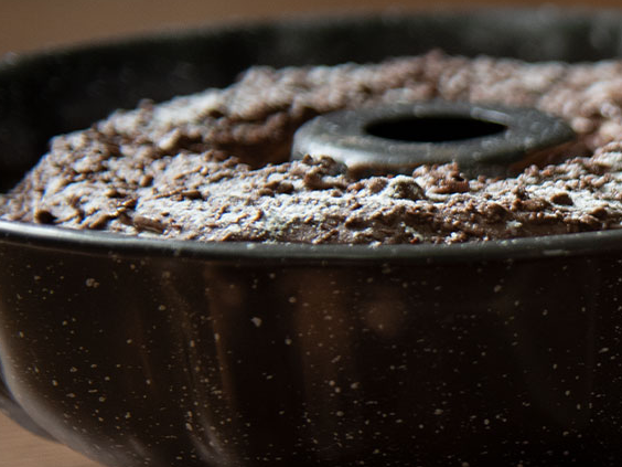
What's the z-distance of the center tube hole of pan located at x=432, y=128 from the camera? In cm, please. I'd estimate 50.1 centimeters.
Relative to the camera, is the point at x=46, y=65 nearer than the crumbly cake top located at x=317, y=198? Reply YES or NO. NO
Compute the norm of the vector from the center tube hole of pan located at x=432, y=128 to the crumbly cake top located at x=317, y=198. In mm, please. My estimate is 68 millimeters.
